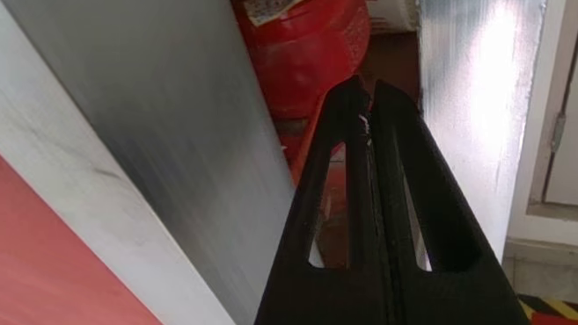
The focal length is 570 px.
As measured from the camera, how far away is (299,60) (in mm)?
339

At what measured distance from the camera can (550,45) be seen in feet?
2.936

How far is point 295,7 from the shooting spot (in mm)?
320

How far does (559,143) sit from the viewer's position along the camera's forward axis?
42.31 inches

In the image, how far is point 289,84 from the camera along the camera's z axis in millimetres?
350

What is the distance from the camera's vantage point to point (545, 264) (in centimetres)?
137.1

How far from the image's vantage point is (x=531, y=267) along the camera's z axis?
137.7 centimetres

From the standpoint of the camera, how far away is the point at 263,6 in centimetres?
32.2
